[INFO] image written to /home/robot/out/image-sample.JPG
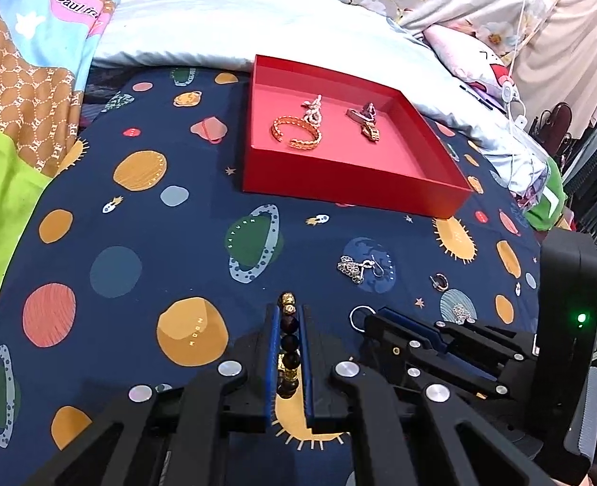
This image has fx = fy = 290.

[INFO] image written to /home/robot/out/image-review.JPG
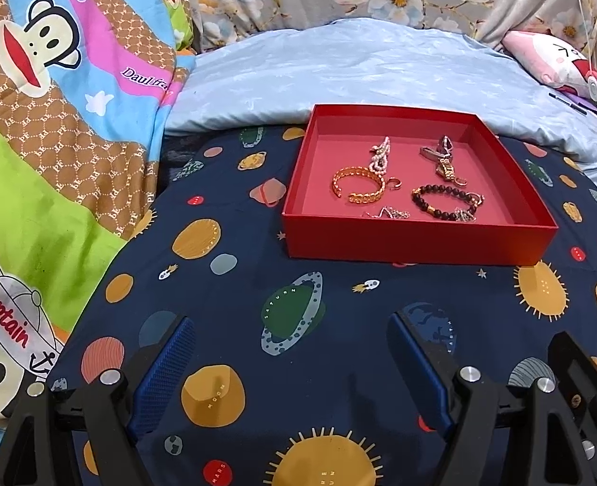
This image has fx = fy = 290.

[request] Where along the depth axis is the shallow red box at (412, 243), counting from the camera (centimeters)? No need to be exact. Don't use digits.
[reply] twenty-two centimetres
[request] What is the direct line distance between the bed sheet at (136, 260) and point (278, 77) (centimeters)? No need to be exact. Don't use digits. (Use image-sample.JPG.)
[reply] thirty-three centimetres
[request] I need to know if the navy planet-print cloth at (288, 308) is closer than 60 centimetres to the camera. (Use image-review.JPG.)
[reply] yes
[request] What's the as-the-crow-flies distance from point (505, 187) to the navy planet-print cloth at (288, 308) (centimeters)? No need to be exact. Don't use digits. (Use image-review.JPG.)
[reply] twenty-seven centimetres
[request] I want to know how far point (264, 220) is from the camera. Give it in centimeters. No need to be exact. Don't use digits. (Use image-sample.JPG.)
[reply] twenty-four centimetres
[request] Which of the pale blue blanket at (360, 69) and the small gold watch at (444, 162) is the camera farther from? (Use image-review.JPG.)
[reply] the pale blue blanket
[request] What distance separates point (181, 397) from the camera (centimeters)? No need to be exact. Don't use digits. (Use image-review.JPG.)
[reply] seventeen centimetres
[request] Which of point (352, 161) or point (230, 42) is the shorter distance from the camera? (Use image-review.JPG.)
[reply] point (352, 161)
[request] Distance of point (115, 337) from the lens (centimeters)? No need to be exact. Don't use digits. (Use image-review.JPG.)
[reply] twenty-one centimetres
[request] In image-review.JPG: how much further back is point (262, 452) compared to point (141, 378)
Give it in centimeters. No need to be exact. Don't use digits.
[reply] eight centimetres
